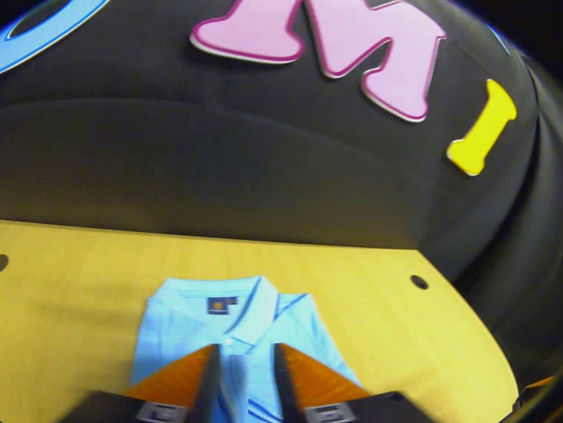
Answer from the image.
Operator: what is the distance from camera to point x=179, y=323 minus the distance to point x=140, y=70
[cm] Roughly is fine.
Robot: ~5 cm
Operator: depth of point x=305, y=120
[cm] Roughly is fine.
Robot: ~27 cm
Operator: From where this photo was taken, how far away is point x=91, y=299? [cm] Roughly is fine.
Robot: ~20 cm
Operator: Say the depth of point x=425, y=317. [cm] Roughly is fine.
Robot: ~34 cm
Operator: In terms of distance from the camera, does point x=354, y=412 exceed point x=262, y=344? (Y/N)
Robot: N
Operator: Compute the norm of the vector from point x=91, y=299 to point x=305, y=120. [cm] Roughly is fine.
Robot: ~35 cm
Operator: Work out how far point x=262, y=344 is from point x=354, y=412. [cm] Roughly is fine.
Robot: ~20 cm
